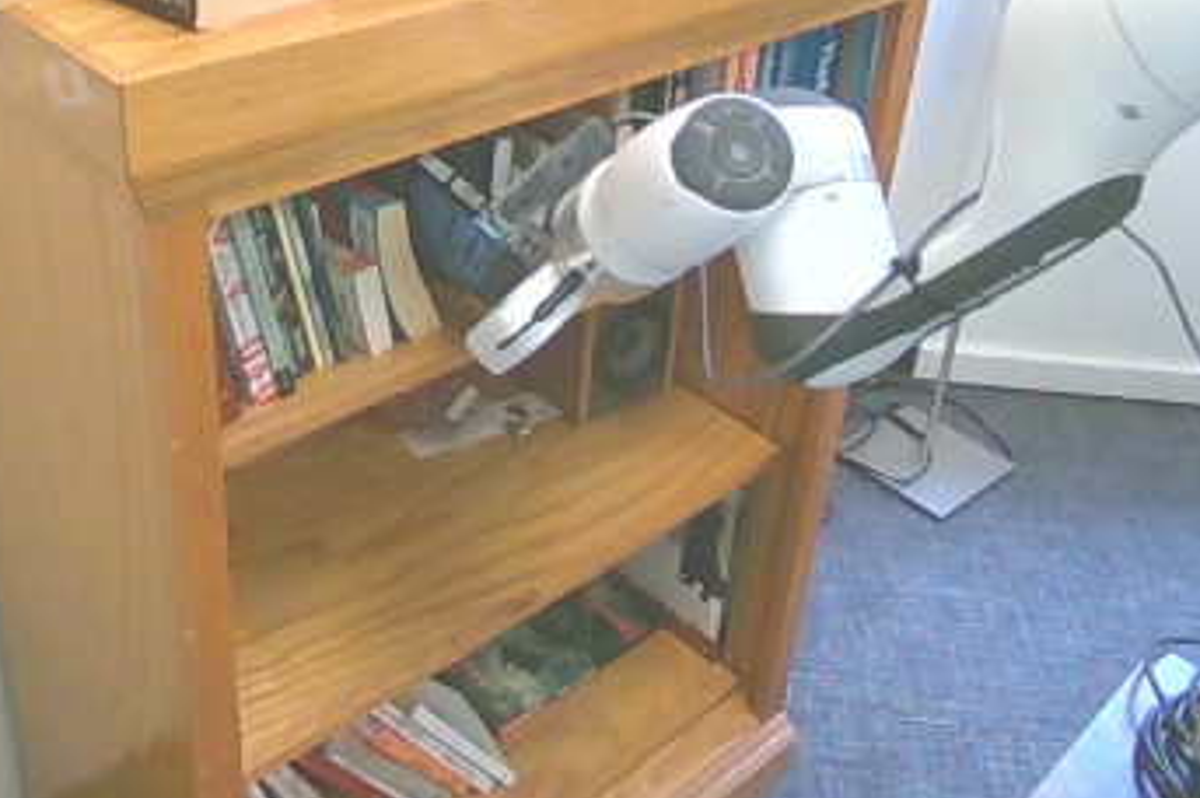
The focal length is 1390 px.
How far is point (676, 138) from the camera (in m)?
0.79
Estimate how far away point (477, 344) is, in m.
0.94
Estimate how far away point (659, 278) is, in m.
0.87
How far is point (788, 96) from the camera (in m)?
0.85
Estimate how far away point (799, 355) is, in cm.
84.2
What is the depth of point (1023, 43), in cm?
71.8
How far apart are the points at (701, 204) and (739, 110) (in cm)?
6.2
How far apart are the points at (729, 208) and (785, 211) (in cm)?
7.6
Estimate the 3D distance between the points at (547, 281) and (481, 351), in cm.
7.0
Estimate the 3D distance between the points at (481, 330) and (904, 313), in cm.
27.5
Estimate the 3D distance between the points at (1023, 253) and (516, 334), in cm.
30.8
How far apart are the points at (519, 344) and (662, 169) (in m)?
0.18
